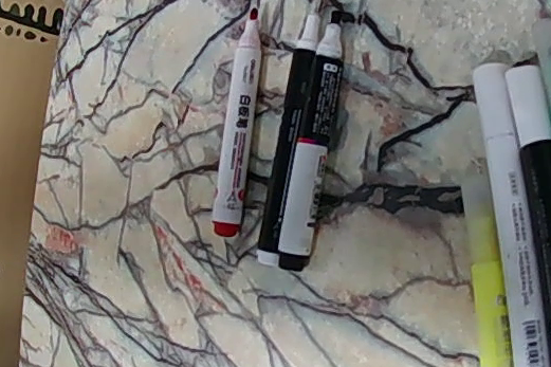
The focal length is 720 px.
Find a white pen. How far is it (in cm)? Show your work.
Position in the image: (235, 152)
Edge pixels: (225, 236), (253, 5)
Span in the image = sqrt((253 - 225)^2 + (236 - 5)^2) = 233 px
Physical span ≈ 13.3 cm
Depth = focal length * physical span / span in the image = 720 * 13.3 / 233 = 41.1 cm
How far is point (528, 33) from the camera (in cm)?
28.2
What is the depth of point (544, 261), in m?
0.251
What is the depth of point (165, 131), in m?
0.474
